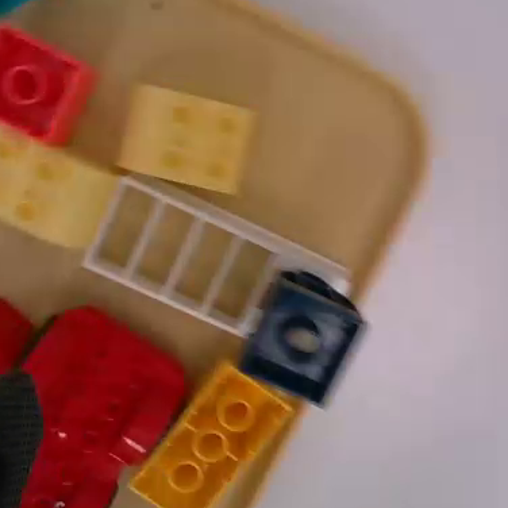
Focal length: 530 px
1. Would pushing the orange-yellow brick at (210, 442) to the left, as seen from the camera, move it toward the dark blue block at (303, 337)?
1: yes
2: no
2
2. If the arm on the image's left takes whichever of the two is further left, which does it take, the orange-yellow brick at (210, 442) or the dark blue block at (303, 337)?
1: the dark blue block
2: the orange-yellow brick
2
